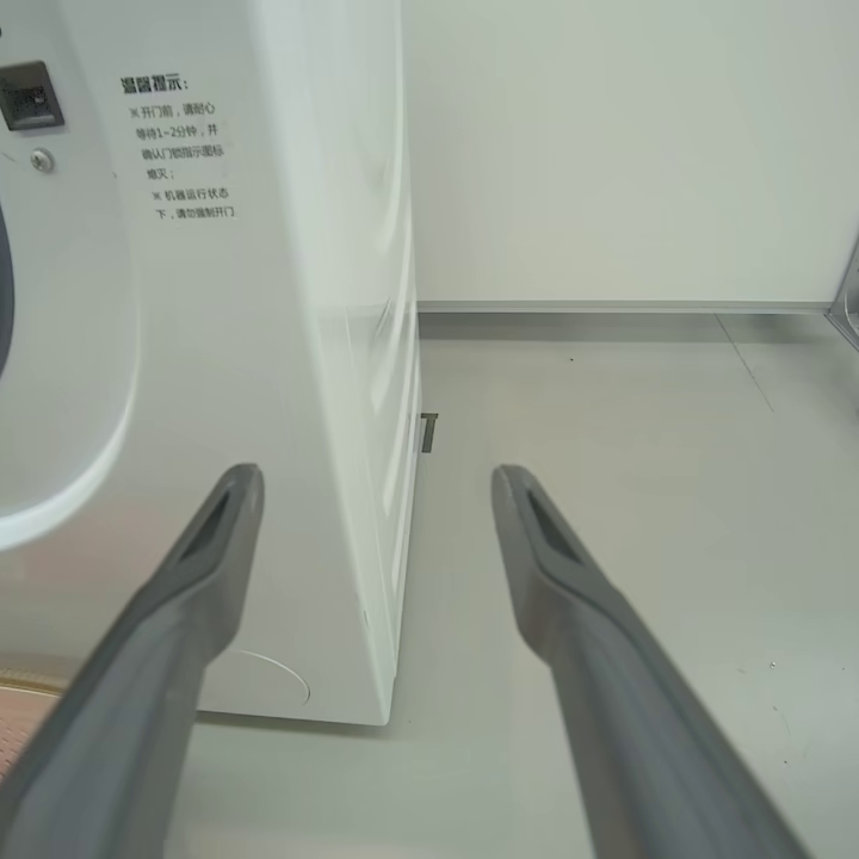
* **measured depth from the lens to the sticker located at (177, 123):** 18 cm.
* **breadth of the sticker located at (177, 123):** 3 cm.
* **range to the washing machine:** 20 cm.
